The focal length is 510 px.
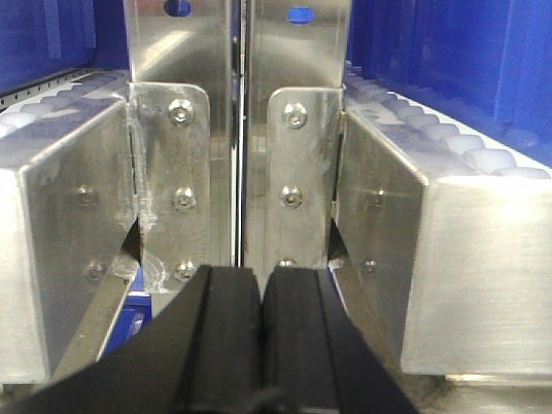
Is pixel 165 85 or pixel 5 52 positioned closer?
pixel 165 85

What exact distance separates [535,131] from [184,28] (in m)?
0.182

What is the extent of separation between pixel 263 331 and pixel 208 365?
15 mm

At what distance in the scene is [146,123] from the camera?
243 millimetres

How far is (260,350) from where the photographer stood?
0.080m

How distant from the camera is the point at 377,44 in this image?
51.4cm

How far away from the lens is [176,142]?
248mm

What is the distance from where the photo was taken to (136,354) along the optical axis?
71mm

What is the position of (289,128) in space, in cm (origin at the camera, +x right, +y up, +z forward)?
(0.7, 3.8, 24.4)

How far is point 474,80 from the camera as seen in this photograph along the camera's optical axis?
31.9 cm

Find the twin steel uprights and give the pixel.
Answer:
[239,123]

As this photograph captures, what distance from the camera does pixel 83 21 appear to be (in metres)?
0.488

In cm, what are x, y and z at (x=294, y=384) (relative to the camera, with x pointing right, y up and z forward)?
(0.2, -2.4, 6.9)

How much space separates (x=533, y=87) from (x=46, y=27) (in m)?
0.376

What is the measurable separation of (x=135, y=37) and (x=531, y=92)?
0.649 ft

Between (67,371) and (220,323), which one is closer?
(220,323)

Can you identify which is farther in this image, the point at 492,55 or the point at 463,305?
the point at 492,55

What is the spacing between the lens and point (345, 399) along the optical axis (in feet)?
0.215
